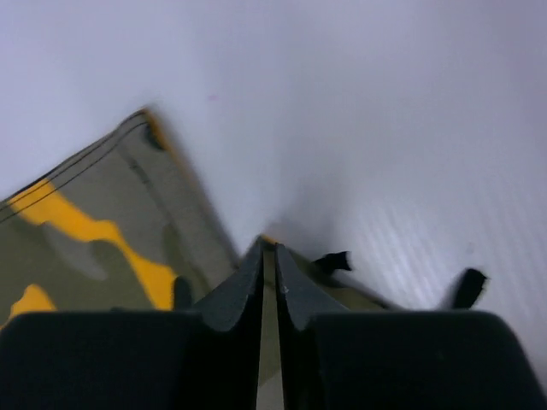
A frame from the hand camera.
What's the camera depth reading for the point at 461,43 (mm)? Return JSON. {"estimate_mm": 148}
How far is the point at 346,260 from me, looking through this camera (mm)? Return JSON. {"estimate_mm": 167}
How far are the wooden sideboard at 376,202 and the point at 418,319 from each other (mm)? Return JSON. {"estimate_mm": null}
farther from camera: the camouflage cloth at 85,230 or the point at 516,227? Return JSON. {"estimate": "camouflage cloth at 85,230"}
